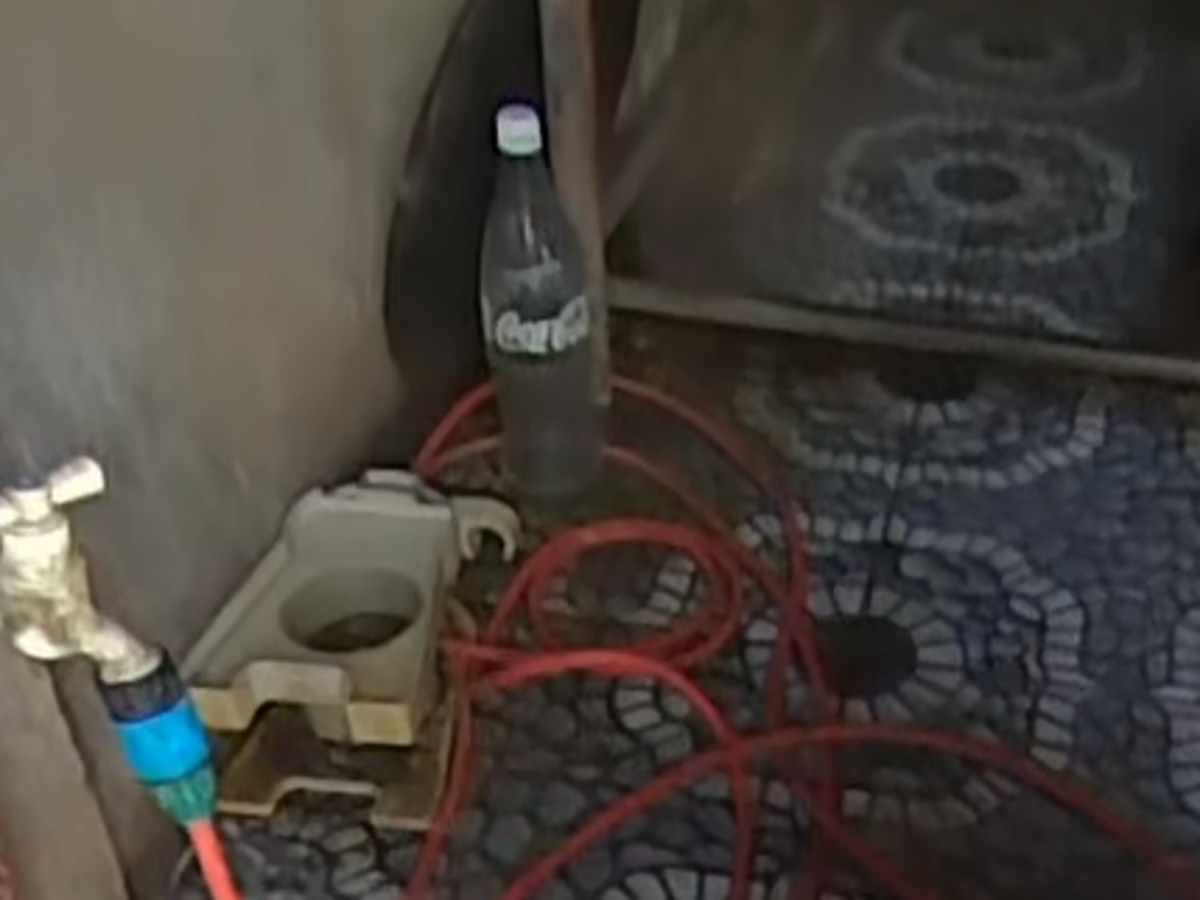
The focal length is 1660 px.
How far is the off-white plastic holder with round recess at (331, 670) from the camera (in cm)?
119.4
